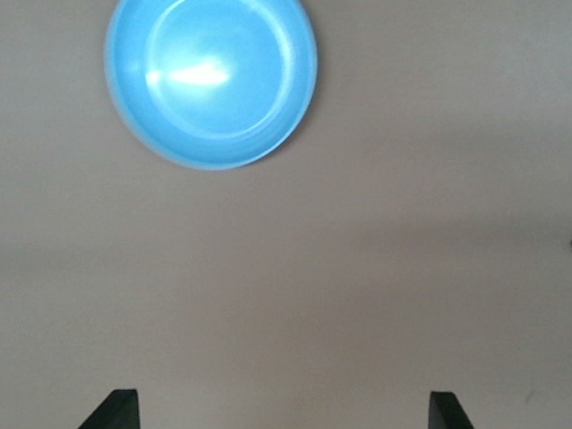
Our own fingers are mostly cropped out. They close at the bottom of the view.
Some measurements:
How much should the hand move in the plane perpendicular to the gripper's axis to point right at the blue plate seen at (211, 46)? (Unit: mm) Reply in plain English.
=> 93 mm left and 218 mm up to line up with the blue plate.
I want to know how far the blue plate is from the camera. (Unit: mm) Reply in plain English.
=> Close to 485 mm.
